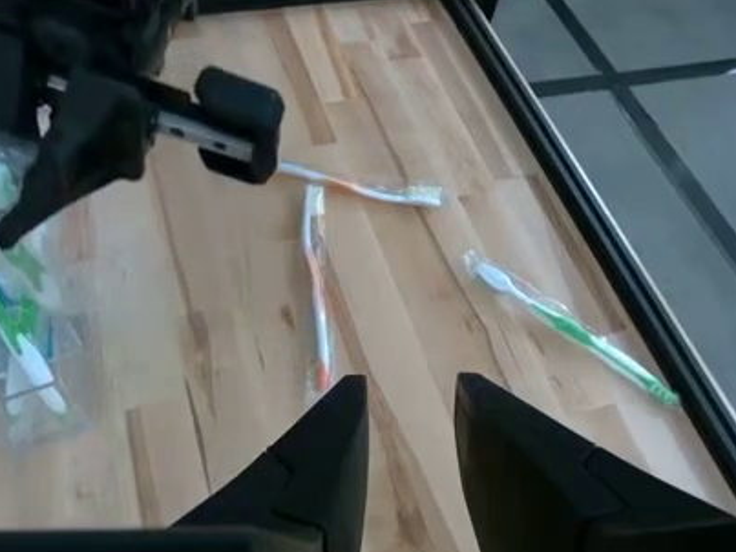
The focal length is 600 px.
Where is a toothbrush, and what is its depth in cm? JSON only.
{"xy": [554, 315], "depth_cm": 47.5}
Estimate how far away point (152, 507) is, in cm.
38.1
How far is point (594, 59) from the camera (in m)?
2.025
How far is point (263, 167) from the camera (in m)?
0.283
